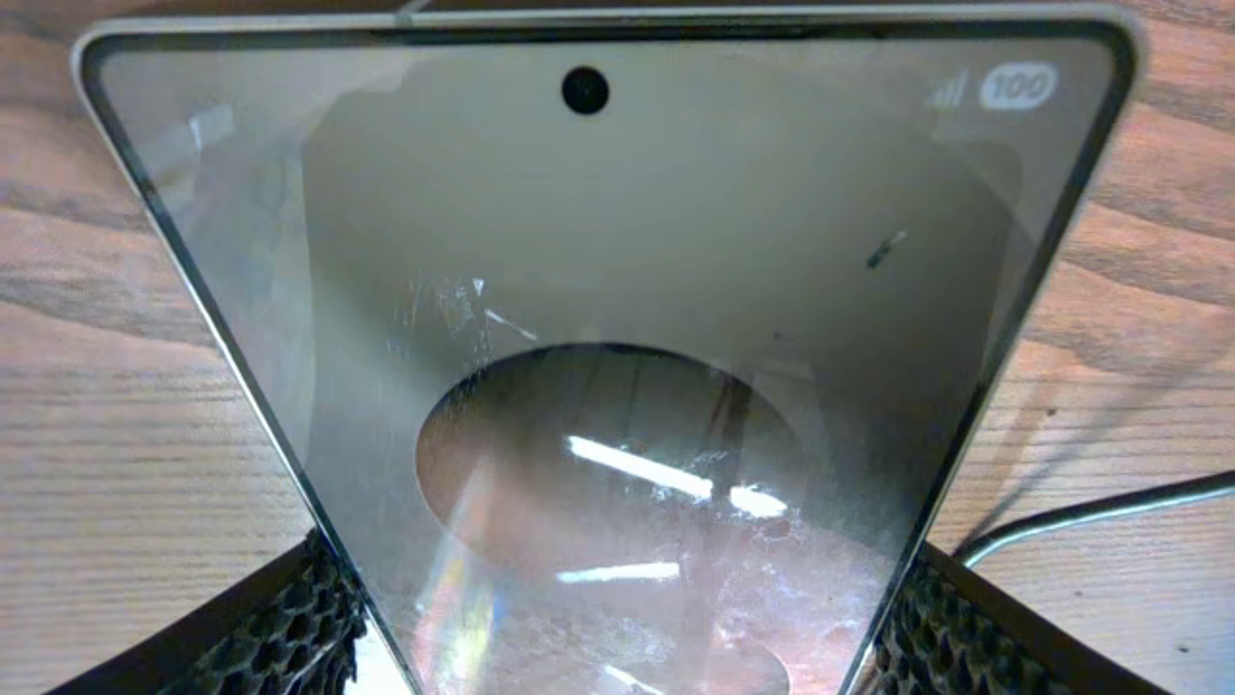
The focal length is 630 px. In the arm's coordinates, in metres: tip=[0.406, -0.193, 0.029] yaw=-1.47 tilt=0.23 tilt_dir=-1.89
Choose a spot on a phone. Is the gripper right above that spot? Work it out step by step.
Phone: pixel (614, 257)
Spot straight below the gripper: (616, 570)
Error right in the image ≈ -0.001 m
Error up in the image ≈ 0.051 m
Image right, in the arm's axes = (cos(yaw), sin(yaw)) = (cos(-1.47), sin(-1.47)) = (0.101, -0.995)
Image up, in the arm's axes = (-sin(yaw), cos(yaw)) = (0.995, 0.101)
Move = error right × image right + error up × image up = -0.001 × (0.101, -0.995) + 0.051 × (0.995, 0.101) = (0.051, 0.006) m
Goal = tip + move = (0.406, -0.193) + (0.051, 0.006) = (0.457, -0.187) m
Distance to move = √(0.051² + 0.006²) = 0.051 m
Lined up (within 0.02 m)? 0.051 ≥ 0.02, so no
